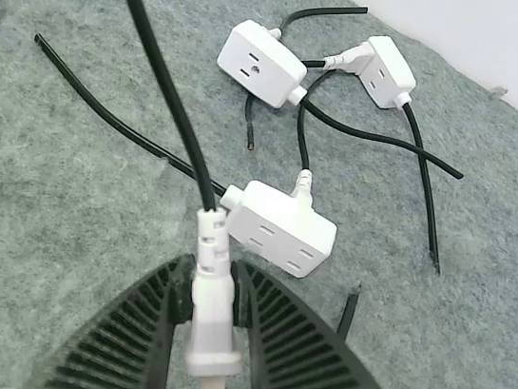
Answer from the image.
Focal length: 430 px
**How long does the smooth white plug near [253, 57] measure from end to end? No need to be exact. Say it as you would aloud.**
six centimetres

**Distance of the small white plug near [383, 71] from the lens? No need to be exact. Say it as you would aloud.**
thirty-one centimetres

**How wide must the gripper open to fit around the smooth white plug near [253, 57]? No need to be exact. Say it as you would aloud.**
three centimetres

